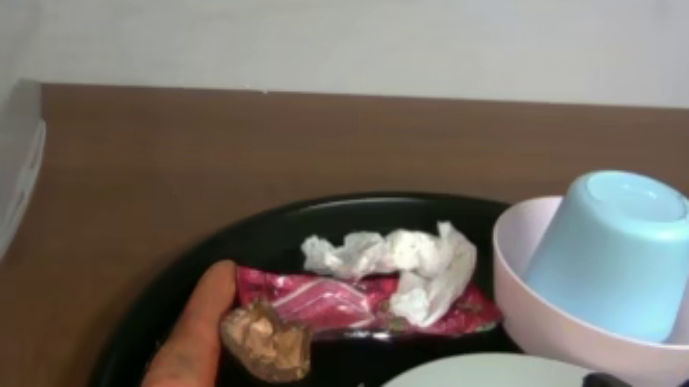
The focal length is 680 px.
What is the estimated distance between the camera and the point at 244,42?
1.970 feet

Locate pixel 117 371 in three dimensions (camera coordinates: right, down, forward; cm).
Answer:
(-10.1, 7.9, 29.1)

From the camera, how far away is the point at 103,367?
287mm

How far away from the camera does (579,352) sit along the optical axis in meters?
0.332

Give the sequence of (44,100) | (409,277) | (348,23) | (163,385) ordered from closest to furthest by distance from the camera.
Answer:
(163,385), (409,277), (44,100), (348,23)

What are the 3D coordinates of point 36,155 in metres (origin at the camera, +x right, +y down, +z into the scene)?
(-0.223, -0.028, 0.465)

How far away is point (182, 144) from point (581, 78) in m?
0.390

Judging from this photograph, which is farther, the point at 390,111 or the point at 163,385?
the point at 390,111

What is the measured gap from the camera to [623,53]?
2.182 ft

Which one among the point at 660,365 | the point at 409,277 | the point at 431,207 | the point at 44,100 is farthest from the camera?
the point at 44,100

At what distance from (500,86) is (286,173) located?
0.872 ft

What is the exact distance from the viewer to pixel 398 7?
0.607 metres

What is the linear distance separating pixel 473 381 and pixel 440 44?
0.384 m

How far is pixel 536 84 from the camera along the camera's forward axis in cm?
66.8

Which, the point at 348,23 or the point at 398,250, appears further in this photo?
the point at 348,23

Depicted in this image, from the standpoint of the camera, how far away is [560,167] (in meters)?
0.566

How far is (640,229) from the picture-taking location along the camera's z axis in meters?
0.320

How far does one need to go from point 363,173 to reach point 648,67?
33.4 cm

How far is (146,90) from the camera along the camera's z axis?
1.951 ft

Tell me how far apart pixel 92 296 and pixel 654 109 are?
1.875 feet

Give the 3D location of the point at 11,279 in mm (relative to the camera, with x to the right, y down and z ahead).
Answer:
(-185, 48, 356)

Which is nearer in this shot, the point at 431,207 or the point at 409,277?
the point at 409,277

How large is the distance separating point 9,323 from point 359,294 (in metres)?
0.183
